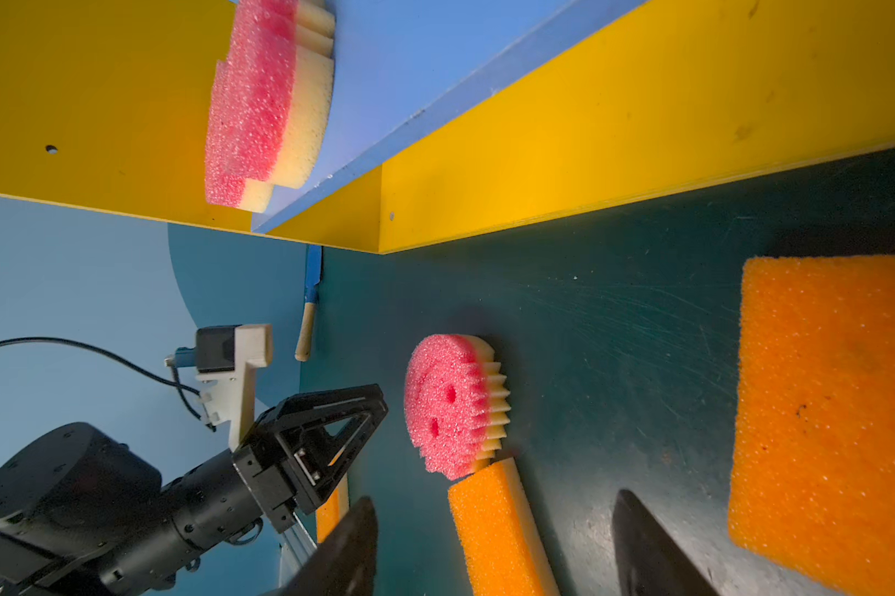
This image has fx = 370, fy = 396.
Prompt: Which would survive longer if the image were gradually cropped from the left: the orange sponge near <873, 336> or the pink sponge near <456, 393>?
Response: The orange sponge

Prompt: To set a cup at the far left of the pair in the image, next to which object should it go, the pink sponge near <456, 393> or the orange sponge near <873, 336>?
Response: The pink sponge

